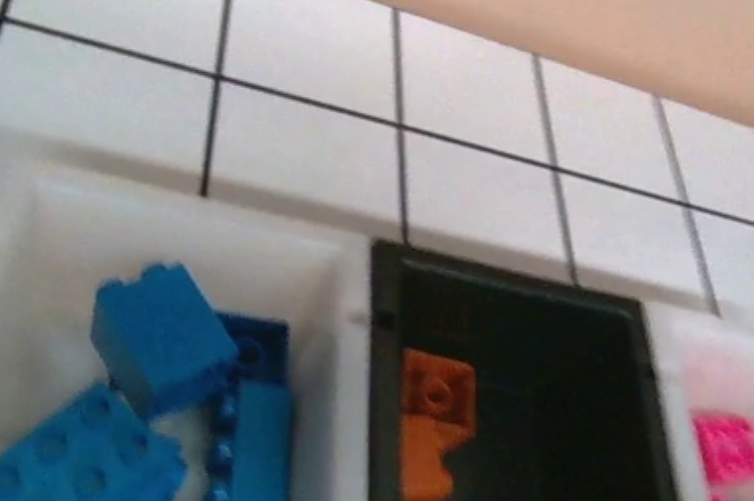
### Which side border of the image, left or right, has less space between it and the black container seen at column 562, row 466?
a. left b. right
b

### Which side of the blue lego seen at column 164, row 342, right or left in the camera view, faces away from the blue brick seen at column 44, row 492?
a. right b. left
a

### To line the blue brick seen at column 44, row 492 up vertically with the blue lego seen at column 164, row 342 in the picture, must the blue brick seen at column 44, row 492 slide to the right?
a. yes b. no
a

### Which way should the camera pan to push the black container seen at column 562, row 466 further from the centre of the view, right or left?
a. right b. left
b

